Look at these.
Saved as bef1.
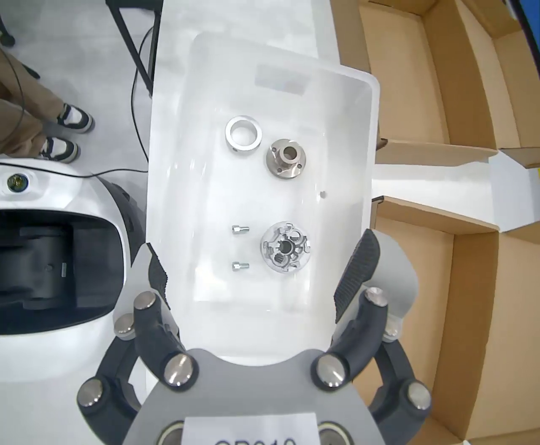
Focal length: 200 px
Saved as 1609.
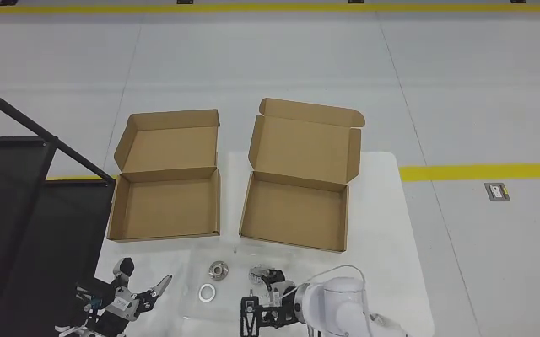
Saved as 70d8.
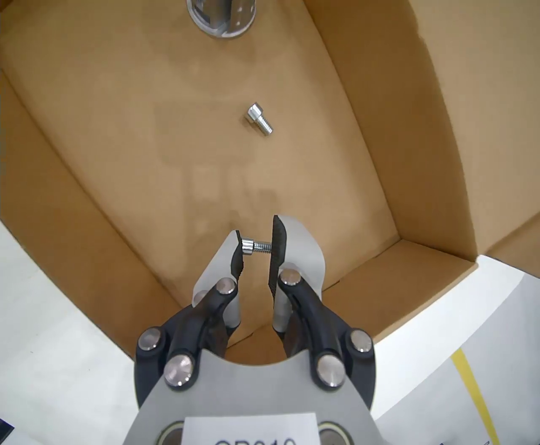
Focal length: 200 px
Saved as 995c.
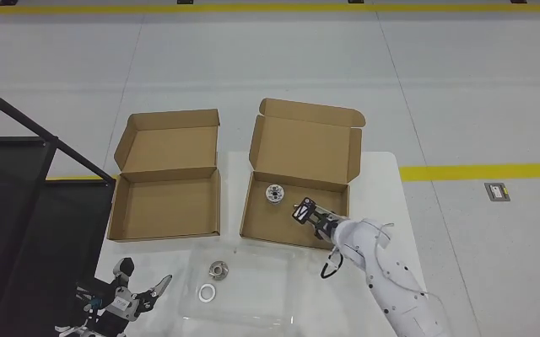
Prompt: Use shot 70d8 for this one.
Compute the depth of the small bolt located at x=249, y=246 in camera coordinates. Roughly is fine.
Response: Roughly 12 cm.

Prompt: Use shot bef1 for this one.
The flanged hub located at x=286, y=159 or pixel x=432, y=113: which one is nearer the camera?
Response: Going with the flanged hub located at x=286, y=159.

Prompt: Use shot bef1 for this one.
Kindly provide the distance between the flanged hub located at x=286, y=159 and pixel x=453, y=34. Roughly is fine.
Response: I get 39 cm.

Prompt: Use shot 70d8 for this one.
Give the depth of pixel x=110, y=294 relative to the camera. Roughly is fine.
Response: Roughly 12 cm.

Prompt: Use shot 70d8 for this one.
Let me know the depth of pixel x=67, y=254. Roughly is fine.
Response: Looks like 11 cm.

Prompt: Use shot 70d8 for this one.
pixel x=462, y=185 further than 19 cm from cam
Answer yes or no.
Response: no

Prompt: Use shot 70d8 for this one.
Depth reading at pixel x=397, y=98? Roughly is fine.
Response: Close to 13 cm.

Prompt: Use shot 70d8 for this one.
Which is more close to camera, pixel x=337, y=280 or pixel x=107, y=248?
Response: Pixel x=107, y=248 is in front.

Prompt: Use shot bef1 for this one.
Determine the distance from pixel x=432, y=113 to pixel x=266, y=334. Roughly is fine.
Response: Just about 47 cm.

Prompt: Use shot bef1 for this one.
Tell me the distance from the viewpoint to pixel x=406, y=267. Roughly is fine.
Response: I'd say 8 cm.

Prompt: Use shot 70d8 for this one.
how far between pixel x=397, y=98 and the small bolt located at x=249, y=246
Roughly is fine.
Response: Best guess: 14 cm.

